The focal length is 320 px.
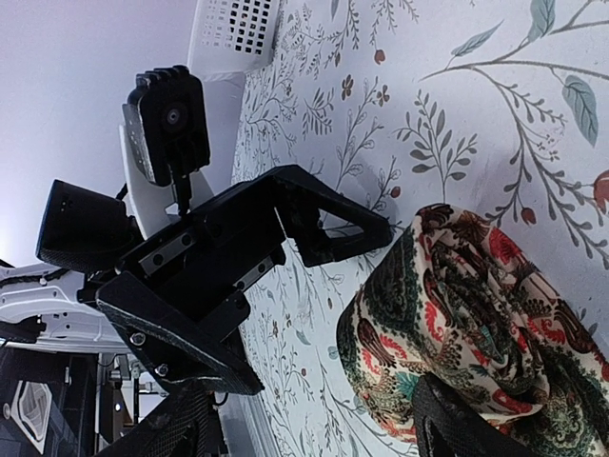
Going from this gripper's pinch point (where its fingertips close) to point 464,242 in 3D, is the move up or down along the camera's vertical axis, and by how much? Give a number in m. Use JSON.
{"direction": "up", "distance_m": 0.047}

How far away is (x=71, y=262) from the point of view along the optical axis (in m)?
0.178

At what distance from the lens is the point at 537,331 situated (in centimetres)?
7.9

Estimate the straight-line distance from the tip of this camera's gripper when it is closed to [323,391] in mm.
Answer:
153

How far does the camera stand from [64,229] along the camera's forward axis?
168mm

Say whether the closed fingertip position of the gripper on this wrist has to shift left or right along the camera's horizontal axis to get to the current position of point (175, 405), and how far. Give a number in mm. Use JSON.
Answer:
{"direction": "left", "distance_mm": 36}

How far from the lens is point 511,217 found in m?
0.097

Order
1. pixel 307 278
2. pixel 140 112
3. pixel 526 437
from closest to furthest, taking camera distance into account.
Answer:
pixel 526 437 < pixel 140 112 < pixel 307 278

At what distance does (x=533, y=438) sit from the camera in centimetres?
6.7

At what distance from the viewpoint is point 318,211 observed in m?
0.199

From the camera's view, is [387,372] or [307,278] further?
[307,278]

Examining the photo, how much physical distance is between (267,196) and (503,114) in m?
0.137

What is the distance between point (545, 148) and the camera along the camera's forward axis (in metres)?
0.083

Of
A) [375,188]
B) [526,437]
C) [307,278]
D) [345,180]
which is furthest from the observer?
[307,278]

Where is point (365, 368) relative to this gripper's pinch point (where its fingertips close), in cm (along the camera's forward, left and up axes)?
(0.9, -1.9, 0.4)

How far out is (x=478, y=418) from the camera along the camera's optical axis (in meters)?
0.062

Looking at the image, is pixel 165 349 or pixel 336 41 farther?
pixel 336 41

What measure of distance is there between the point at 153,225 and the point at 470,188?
15.7 cm

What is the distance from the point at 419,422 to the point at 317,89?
24.0 cm

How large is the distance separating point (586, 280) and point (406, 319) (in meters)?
0.057

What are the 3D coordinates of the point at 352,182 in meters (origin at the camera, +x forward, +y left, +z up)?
(0.198, -0.029, 0.027)

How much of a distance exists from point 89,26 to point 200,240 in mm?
582

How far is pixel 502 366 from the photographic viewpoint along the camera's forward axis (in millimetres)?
70

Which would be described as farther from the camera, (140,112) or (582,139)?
(140,112)

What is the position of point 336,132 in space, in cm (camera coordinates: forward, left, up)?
(21.9, -2.1, 6.5)

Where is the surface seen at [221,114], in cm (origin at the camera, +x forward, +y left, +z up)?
(60.5, 16.8, 22.1)

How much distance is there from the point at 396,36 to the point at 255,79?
356 millimetres
